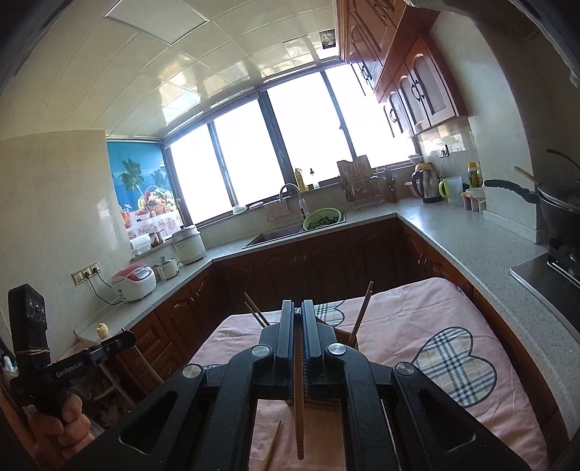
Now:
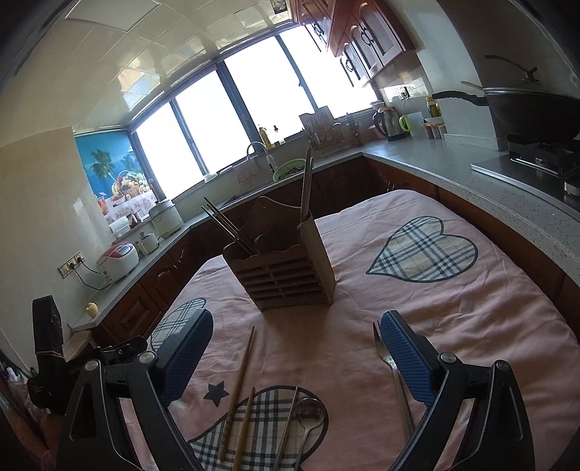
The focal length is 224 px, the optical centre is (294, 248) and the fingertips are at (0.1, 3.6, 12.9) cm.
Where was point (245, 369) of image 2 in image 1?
[270, 461]
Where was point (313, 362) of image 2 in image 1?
[333, 468]
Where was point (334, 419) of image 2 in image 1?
out of view
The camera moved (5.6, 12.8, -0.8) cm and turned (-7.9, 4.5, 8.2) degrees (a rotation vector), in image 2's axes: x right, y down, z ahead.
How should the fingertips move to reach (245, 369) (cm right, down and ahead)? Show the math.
Match in image 1: (270, 461)
Lens distortion: too large to triangulate
Depth: about 27.0 cm
Right of the camera: about -6.8 cm
Down from the camera: about 16.7 cm
From the fingertips = (right, down, depth) - fingertips = (-6.8, 16.7, 27.0) - (0.1, 3.6, 12.9) = (-6.9, 13.1, 14.1) cm
If I closed now, would that point be between the fingertips? no
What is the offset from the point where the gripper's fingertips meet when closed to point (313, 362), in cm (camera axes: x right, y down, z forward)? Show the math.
Match in image 1: (333, 468)
Lens distortion: too large to triangulate
Depth: about 24.1 cm
Right of the camera: about 2.3 cm
Down from the camera: about 13.7 cm
From the fingertips = (right, down, depth) - fingertips = (2.3, 13.7, 24.1) - (0.1, 3.6, 12.9) = (2.2, 10.1, 11.2) cm
If I closed now, would that point be between the fingertips? no
